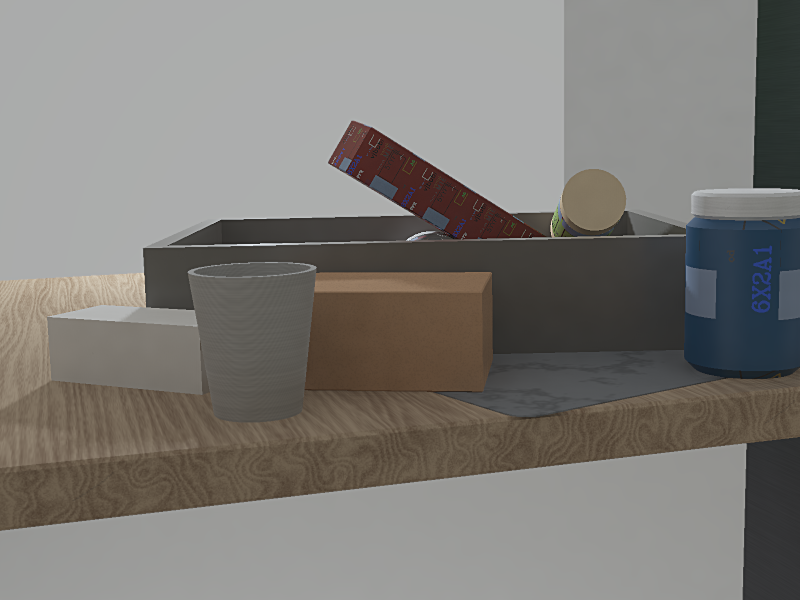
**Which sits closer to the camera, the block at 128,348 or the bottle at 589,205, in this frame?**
The block, I think.

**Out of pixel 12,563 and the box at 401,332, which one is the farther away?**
Pixel 12,563 is more distant.

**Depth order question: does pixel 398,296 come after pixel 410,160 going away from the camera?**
nope

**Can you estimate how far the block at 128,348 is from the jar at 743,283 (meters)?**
roughly 0.36 metres

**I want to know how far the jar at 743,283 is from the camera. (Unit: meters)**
0.62 metres, roughly.

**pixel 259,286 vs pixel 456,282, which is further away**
I'd go with pixel 456,282.

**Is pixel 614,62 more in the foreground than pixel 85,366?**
nope

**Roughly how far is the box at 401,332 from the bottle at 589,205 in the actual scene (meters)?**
Best guess: 0.26 metres.

